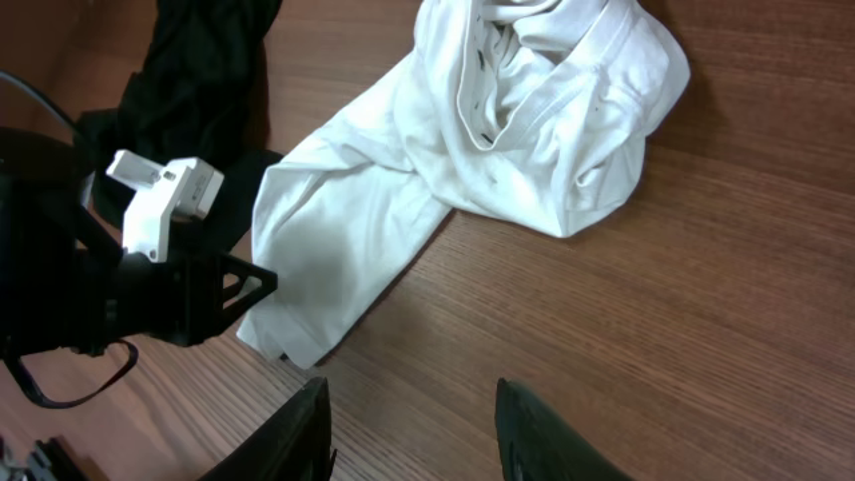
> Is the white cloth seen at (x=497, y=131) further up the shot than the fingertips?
yes
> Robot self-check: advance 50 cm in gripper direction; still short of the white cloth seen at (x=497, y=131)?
no
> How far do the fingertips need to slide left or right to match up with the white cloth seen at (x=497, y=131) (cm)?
right 4.8
